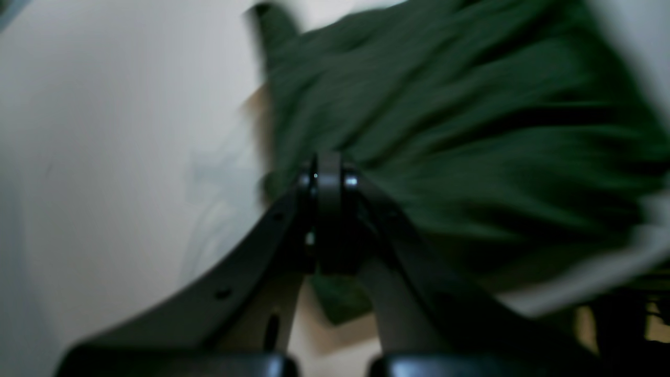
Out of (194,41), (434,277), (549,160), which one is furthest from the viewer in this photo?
(194,41)

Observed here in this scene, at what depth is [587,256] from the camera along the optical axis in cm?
19.6

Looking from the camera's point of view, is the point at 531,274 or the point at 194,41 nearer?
the point at 531,274

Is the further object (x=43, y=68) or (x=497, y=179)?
(x=43, y=68)

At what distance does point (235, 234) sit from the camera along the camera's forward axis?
0.240 m

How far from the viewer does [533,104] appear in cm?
21.1

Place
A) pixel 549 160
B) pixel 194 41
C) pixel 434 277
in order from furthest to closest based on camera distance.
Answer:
pixel 194 41 > pixel 549 160 > pixel 434 277

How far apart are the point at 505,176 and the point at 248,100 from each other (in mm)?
223

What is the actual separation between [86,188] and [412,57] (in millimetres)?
325

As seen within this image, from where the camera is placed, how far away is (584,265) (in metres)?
0.197

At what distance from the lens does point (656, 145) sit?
0.197 metres

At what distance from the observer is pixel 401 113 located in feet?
0.747

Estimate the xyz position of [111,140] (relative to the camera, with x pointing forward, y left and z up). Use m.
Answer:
(0.282, 0.222, 0.048)

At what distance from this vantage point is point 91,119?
29.3cm

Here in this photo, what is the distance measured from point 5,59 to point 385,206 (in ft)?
1.699

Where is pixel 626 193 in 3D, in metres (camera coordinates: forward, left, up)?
(0.193, -0.198, -0.003)

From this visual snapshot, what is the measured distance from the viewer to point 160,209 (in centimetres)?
25.7

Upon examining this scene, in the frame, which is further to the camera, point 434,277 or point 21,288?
point 21,288

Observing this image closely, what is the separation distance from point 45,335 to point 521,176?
0.410 m

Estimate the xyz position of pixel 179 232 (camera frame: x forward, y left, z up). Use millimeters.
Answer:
(249, 136, -38)

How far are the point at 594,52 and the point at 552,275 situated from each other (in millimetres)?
170

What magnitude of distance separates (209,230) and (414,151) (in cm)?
18.3

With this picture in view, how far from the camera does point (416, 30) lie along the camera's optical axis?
0.793 feet
